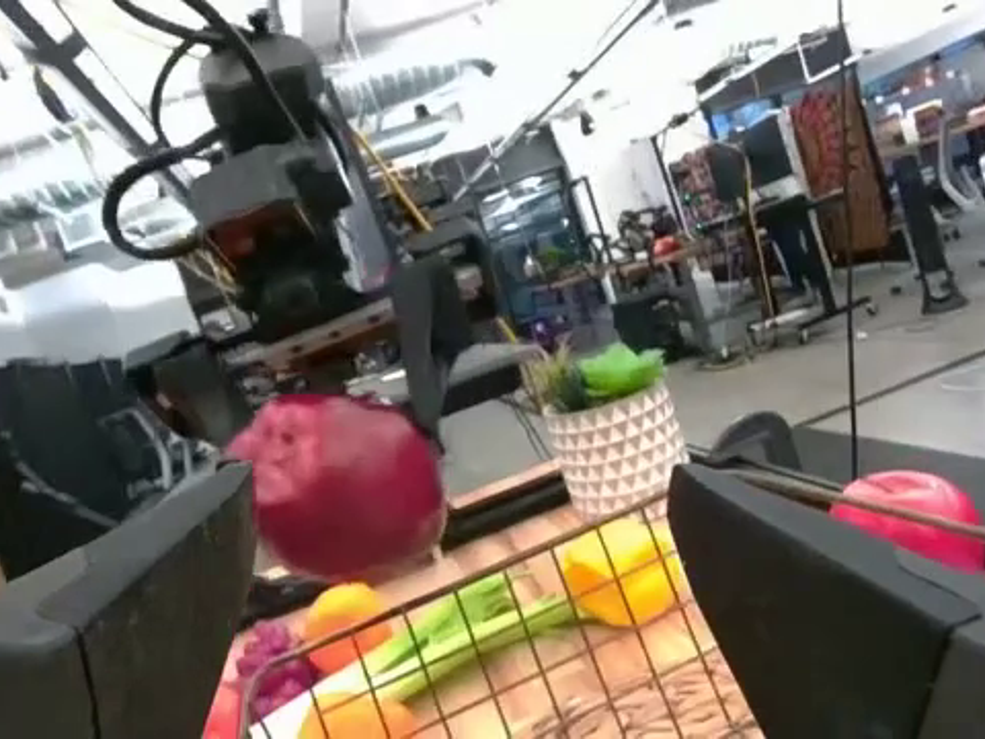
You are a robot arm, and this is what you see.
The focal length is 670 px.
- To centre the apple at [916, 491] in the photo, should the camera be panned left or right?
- right
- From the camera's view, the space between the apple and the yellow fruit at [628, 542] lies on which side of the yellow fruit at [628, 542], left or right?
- right
